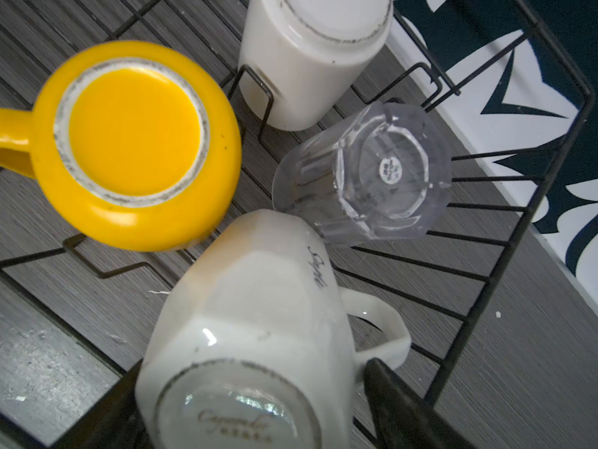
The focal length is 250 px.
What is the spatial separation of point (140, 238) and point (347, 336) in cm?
7.6

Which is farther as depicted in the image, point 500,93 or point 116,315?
point 500,93

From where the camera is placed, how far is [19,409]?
0.479 ft

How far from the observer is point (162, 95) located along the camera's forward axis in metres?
0.08

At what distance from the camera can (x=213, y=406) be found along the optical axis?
0.06 meters

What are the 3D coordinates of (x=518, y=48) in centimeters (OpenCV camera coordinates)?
(20.7, -15.7, 27.6)

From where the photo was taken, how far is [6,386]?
144mm

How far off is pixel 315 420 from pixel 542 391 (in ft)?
1.31

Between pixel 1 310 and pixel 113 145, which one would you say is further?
pixel 1 310

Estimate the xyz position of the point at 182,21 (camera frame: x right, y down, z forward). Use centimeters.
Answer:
(-10.3, -16.7, 20.9)

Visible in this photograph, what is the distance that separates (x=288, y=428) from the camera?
6.3cm

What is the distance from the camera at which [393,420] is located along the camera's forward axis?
82 millimetres

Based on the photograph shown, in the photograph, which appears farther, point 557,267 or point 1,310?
point 557,267

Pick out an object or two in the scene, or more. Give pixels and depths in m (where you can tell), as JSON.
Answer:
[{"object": "white mug", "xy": [305, 57], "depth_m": 0.133}, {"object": "clear glass", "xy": [364, 175]}, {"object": "yellow mug", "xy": [135, 132], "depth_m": 0.078}, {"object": "cream faceted mug", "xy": [248, 311], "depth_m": 0.066}]

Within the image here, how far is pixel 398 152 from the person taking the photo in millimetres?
130

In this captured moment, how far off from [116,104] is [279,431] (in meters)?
0.10

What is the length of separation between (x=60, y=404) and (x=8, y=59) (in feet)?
0.78

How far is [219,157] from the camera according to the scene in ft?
0.29
